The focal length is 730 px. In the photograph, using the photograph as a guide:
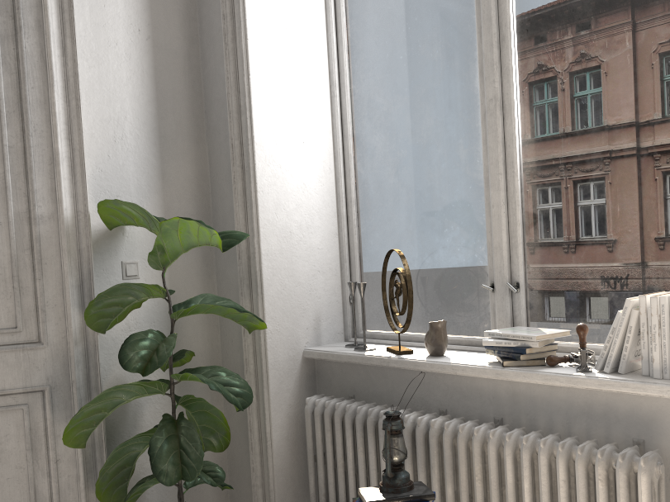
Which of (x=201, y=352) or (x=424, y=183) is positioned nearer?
(x=424, y=183)

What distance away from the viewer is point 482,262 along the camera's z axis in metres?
2.92

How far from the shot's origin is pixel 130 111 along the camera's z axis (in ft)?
10.4

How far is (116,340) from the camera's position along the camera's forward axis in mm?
3071

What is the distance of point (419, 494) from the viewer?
2.26m

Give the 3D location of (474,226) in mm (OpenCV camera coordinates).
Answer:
(555, -96, 2934)

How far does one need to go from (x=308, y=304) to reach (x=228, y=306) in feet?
1.92

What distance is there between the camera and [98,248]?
3039 mm

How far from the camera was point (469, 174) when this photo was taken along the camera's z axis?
2.94 meters

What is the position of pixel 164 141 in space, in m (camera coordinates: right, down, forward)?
(-0.76, -0.49, 3.27)

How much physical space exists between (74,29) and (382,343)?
1.84m

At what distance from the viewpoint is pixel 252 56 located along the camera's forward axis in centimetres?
316

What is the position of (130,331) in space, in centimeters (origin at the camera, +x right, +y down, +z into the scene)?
(-88, 35, 312)

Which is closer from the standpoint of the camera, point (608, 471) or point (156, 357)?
point (608, 471)

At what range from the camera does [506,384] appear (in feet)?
8.43

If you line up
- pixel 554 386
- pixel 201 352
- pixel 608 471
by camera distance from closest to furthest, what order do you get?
pixel 608 471
pixel 554 386
pixel 201 352

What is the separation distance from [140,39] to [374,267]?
1441mm

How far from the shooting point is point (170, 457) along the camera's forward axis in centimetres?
262

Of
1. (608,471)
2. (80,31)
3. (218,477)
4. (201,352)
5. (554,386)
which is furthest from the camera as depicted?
(201,352)

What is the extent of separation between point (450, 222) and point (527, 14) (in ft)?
2.73

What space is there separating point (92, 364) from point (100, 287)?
0.32 m

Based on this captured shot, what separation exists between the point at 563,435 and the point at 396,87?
161 cm

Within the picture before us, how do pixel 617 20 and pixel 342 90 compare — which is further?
pixel 342 90
